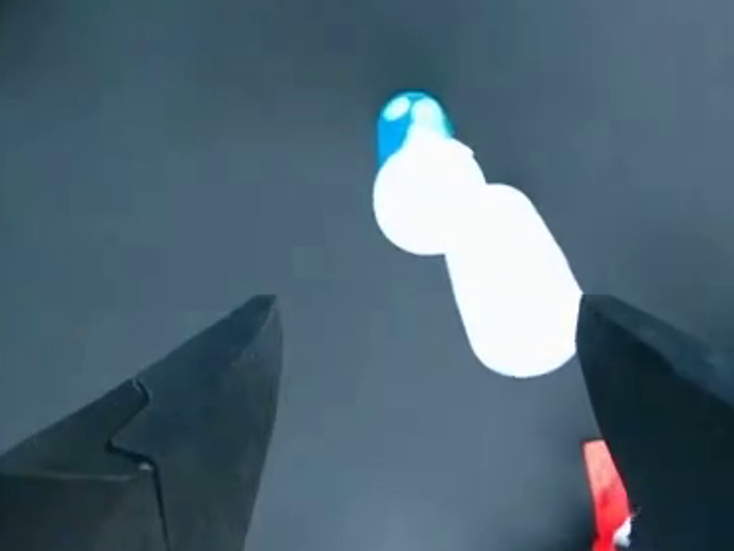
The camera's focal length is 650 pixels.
The left/right displacement of the white bottle at <518, 295> relative to the tool tip is 1 inch to the right.
Right now, the white cap at <414, 144> is 3 inches from the gripper tips.
Ignoring sideways offset, the white bottle at <518, 295> is ahead of the fingertips along the gripper's pointing direction by 2 inches.
